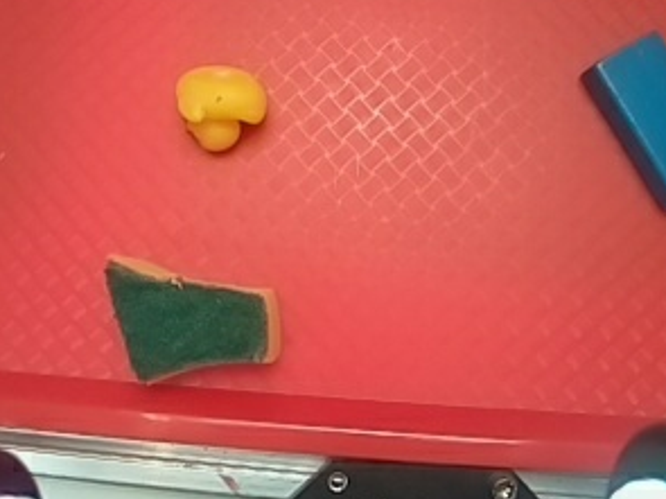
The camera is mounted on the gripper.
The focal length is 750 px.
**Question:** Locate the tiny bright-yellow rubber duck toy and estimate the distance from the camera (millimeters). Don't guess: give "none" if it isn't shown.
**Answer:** (x=220, y=104), 257 millimetres

